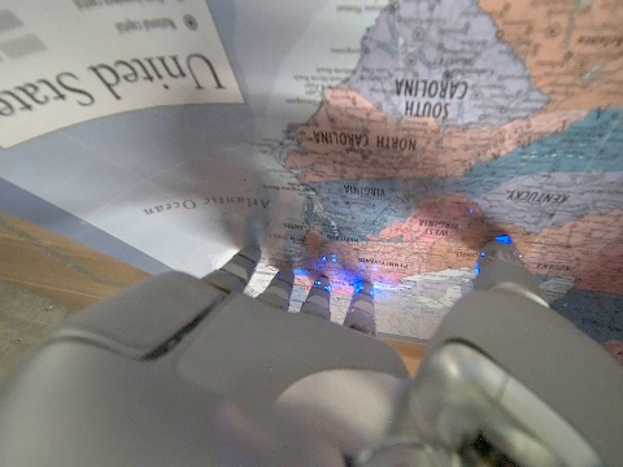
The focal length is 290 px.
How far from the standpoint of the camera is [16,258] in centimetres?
24.8

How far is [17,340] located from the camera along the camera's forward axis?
49.2cm

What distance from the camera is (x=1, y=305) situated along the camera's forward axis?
0.420 m

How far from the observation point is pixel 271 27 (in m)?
0.063
